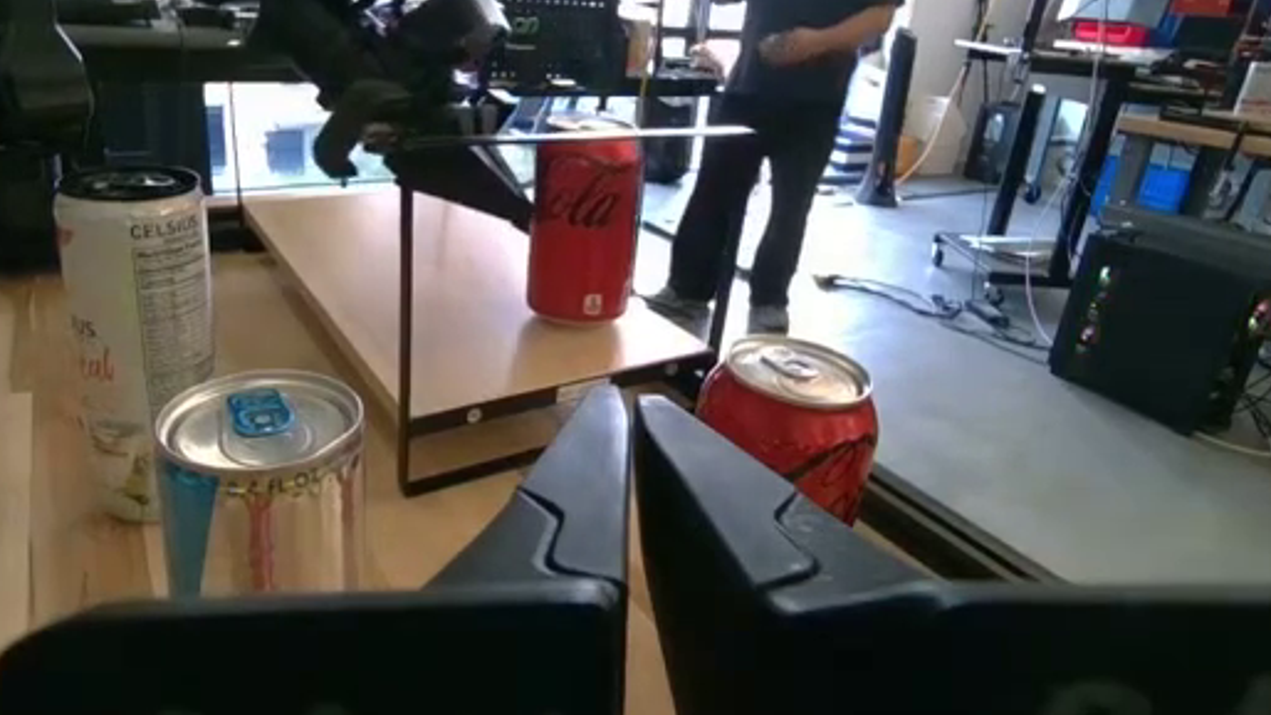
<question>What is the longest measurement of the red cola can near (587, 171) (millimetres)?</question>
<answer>Approximately 109 mm.</answer>
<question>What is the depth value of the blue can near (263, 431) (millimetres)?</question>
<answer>Approximately 207 mm.</answer>
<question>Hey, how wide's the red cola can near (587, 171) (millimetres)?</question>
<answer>Approximately 62 mm.</answer>
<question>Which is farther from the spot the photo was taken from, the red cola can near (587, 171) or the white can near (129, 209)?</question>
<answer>The red cola can.</answer>
